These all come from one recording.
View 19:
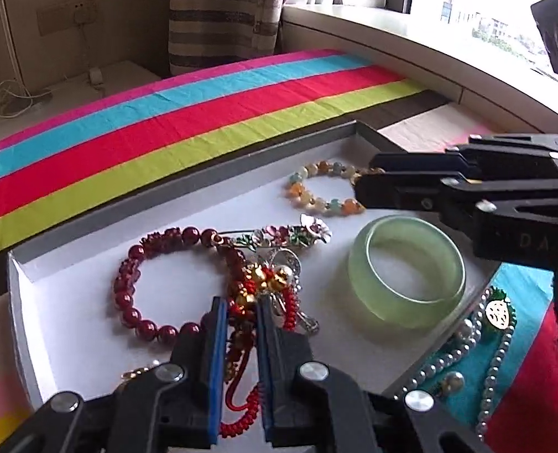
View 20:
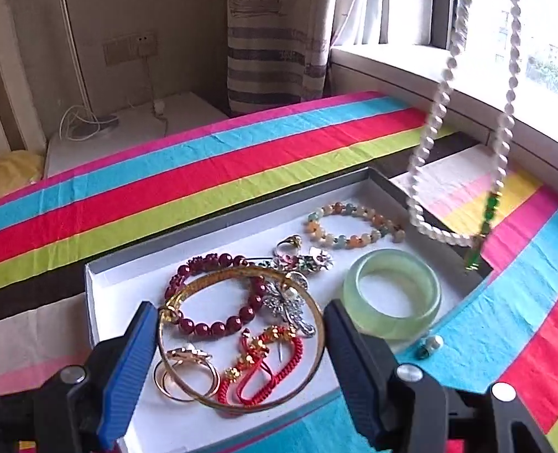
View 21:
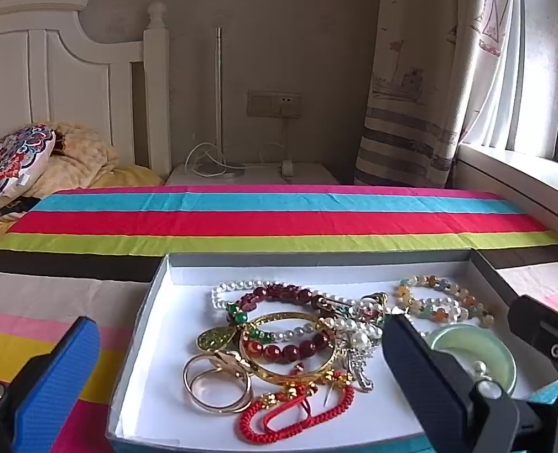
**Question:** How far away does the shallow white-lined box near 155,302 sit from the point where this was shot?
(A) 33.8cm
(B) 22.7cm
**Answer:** B

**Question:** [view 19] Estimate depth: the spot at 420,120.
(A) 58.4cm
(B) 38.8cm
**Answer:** B

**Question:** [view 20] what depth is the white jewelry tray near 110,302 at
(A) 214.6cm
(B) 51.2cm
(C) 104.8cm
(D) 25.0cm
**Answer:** D

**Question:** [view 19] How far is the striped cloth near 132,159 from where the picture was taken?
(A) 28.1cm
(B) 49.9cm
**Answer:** A

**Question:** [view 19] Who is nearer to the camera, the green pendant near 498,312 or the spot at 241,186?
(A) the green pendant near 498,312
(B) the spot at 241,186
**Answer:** A

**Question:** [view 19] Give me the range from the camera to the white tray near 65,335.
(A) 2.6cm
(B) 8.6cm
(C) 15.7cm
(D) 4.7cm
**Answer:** C

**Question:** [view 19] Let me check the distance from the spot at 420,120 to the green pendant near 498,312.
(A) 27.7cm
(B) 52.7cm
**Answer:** A

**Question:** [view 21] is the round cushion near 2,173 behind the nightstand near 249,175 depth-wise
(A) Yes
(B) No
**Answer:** B

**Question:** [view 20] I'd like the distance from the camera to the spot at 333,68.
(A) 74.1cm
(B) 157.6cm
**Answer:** A

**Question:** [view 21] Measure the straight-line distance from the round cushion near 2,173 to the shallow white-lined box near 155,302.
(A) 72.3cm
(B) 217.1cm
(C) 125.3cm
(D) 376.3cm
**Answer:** A

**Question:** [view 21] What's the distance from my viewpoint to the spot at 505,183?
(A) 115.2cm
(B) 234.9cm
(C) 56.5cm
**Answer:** C

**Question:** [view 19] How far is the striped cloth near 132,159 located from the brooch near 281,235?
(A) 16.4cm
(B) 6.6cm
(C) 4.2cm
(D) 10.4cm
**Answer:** A

